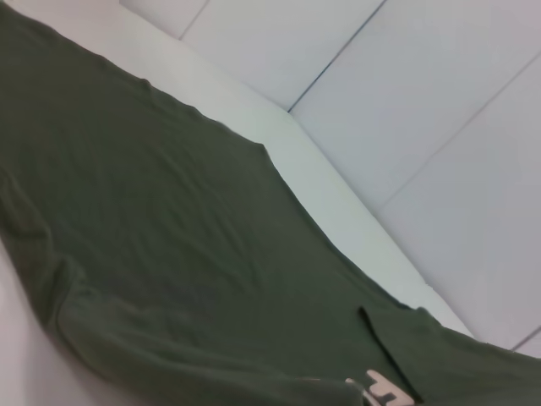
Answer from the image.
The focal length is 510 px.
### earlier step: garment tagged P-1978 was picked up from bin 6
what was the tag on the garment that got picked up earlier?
the garment's tag was P-1978.

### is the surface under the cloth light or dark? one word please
light

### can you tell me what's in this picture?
a piece of dark fabric, possibly a garment, is spread over a pale surface, with large light panels or tiles behind it.

### Distance from camera to the point at (423, 101): does it exceed 0.6 m? Answer in JSON.
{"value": true}

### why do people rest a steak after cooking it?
so it keeps its juices

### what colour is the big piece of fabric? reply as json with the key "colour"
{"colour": "dark green"}

